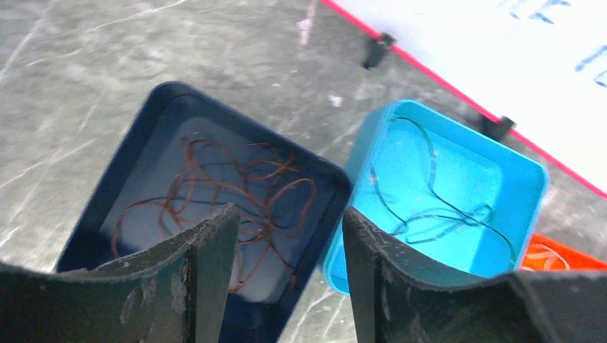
Find the depth of the surface at x=41, y=101.
[A] 409 millimetres
[B] 273 millimetres
Answer: B
From where this photo was taken, how far away is the surface at x=284, y=301?
[A] 1250 millimetres
[B] 609 millimetres
[C] 144 millimetres
[D] 296 millimetres
Answer: D
What's the distance from my viewpoint to the surface at x=138, y=207?
[A] 553 millimetres
[B] 151 millimetres
[C] 79 millimetres
[D] 289 millimetres
Answer: D
Now find how far the surface at x=138, y=207 is from the surface at x=427, y=168.
[A] 206 millimetres
[B] 629 millimetres
[C] 299 millimetres
[D] 434 millimetres
Answer: C
the depth at the surface at x=101, y=110?
[A] 178 millimetres
[B] 281 millimetres
Answer: B
what's the real distance the surface at x=596, y=228 to the surface at x=237, y=183
[A] 445 millimetres
[B] 938 millimetres
[C] 211 millimetres
Answer: A
